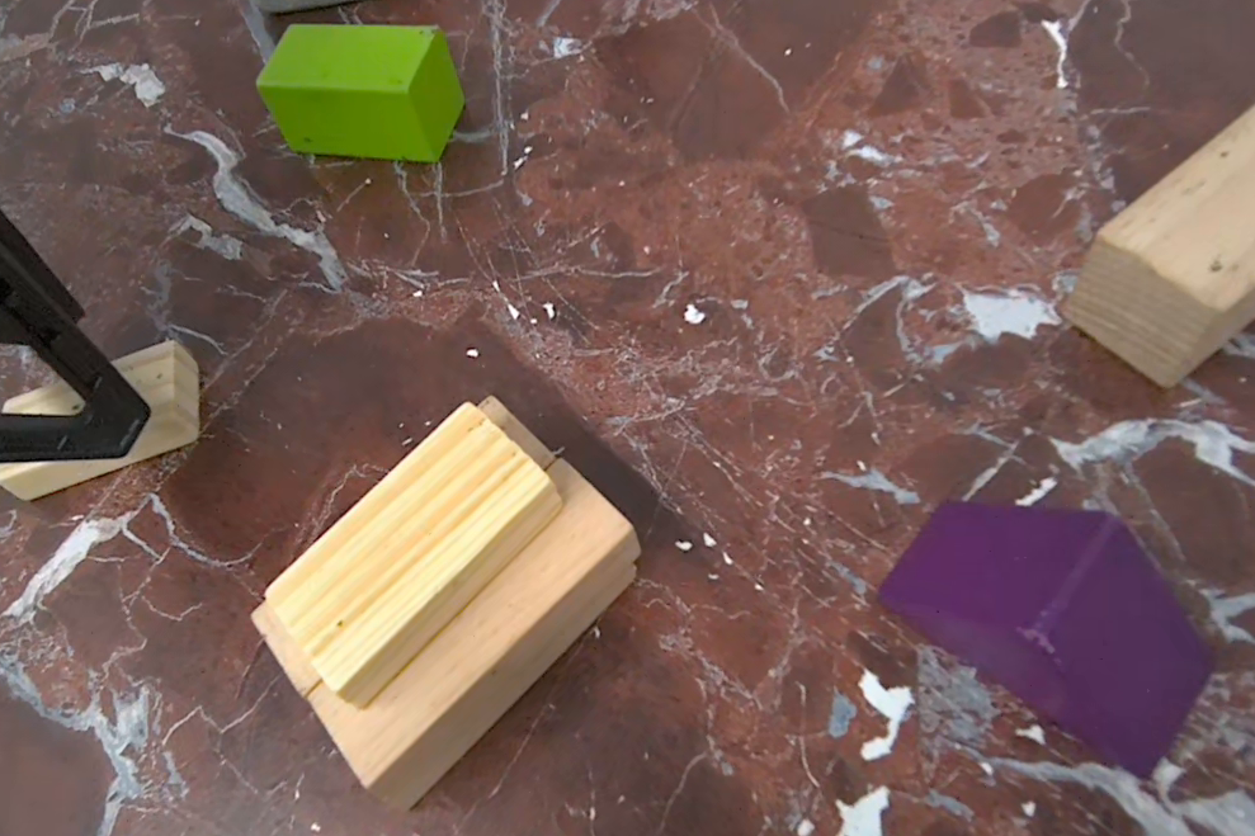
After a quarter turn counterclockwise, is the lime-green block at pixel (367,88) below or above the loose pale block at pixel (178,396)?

Above

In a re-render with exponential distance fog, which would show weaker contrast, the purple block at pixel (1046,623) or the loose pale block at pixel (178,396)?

The loose pale block

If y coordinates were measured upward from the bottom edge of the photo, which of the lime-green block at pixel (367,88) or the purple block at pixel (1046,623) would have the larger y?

The lime-green block

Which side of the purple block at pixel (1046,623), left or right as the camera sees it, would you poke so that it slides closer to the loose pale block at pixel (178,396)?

Right

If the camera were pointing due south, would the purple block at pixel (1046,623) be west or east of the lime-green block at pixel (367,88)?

West

